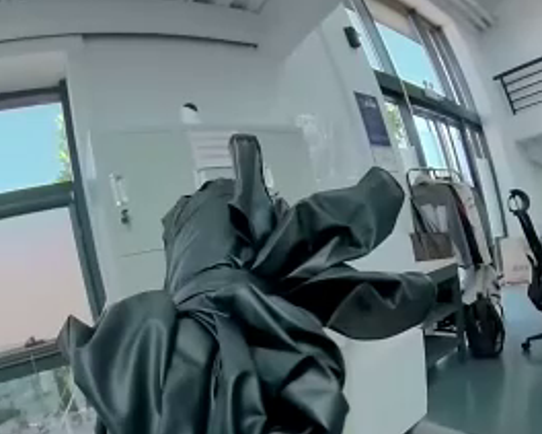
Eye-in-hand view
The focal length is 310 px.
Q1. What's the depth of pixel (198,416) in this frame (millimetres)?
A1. 70 millimeters.

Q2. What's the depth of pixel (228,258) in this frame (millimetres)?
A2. 106 millimeters.

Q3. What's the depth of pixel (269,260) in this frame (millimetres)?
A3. 107 millimeters.

